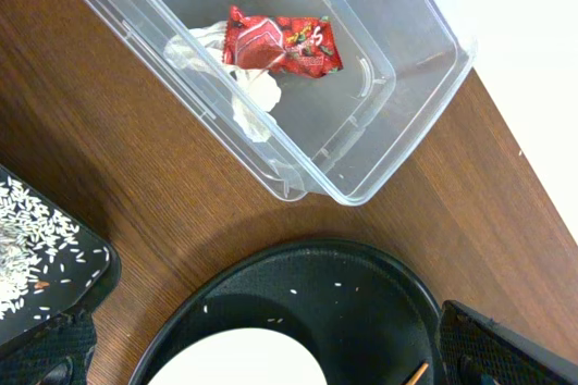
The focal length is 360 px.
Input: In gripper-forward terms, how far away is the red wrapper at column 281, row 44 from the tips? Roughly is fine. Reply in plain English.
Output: Still 10 in.
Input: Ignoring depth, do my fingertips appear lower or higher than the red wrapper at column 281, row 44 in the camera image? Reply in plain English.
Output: In the camera image, the fingertips appear lower than the red wrapper at column 281, row 44.
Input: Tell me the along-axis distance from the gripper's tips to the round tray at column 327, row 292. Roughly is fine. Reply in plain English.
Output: 8 in.
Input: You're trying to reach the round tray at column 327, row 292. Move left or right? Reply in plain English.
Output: I'm going with right.
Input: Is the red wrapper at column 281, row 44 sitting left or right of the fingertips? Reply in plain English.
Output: The answer is right.
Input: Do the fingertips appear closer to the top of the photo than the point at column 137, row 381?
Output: Yes.
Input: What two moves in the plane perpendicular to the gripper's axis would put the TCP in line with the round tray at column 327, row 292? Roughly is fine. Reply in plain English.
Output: The gripper should go 2 in to the right and 7 in down.
